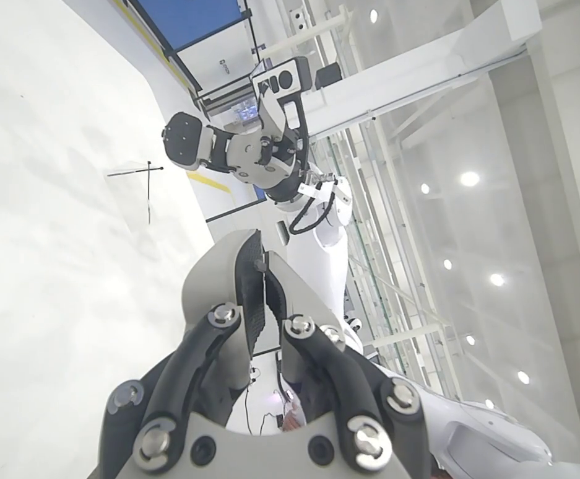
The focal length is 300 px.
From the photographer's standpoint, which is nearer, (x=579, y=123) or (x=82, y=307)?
(x=82, y=307)

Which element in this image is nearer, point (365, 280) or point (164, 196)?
point (164, 196)

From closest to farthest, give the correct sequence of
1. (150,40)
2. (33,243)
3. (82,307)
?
(33,243) → (82,307) → (150,40)

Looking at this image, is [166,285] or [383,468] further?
[166,285]

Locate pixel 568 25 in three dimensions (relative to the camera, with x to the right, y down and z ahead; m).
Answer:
(1.936, -1.498, 2.102)

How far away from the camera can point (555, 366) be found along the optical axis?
9.707 ft

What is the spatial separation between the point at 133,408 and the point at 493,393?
5.11m

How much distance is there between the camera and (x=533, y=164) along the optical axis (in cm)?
268.8

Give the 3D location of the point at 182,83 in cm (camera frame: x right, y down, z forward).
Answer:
(-116.1, -166.9, 297.3)

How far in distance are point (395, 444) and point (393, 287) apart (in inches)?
197.53

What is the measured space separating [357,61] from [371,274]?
10.518 feet

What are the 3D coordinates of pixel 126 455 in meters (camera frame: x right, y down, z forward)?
(-0.036, 0.047, 0.056)

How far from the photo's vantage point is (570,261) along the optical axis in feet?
8.60

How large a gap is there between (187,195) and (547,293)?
3.56 meters

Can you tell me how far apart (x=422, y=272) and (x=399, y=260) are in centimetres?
39.1

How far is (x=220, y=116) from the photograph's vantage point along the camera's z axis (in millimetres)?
3691

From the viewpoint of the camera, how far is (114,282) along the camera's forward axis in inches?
12.31

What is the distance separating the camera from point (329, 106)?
3016 millimetres

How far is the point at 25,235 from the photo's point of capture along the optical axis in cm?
22.4

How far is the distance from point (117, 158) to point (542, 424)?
15.519ft

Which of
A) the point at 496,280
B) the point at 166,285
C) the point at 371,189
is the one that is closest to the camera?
the point at 166,285

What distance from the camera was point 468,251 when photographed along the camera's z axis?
11.978 feet

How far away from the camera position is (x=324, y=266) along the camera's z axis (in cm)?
40.5
